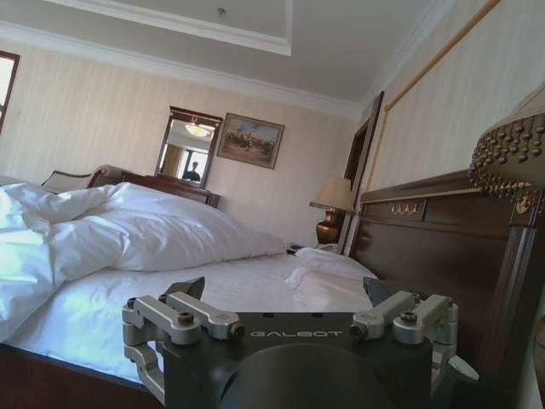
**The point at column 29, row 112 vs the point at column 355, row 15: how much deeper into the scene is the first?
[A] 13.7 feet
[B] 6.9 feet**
B

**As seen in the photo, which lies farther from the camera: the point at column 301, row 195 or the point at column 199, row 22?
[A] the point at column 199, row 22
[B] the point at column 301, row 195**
B

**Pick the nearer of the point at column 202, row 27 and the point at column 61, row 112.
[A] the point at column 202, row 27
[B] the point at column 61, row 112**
A

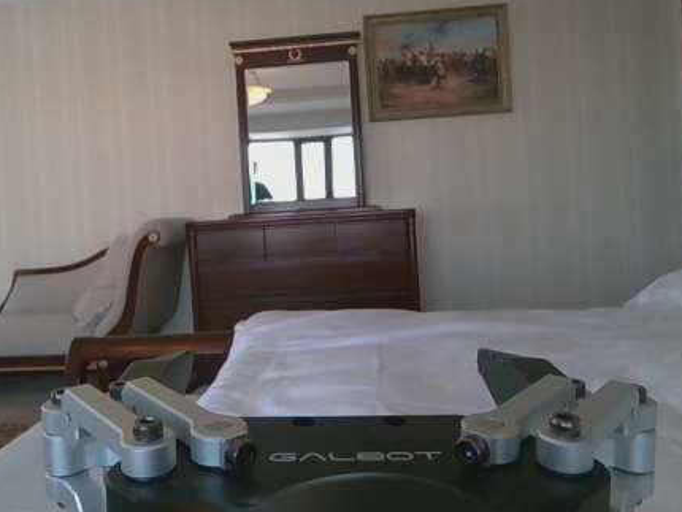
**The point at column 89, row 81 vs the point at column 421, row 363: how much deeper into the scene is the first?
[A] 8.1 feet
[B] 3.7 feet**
A

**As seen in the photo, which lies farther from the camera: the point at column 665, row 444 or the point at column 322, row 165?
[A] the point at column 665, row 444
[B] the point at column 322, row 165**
B

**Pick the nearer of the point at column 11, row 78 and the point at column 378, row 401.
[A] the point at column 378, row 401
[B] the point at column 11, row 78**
A

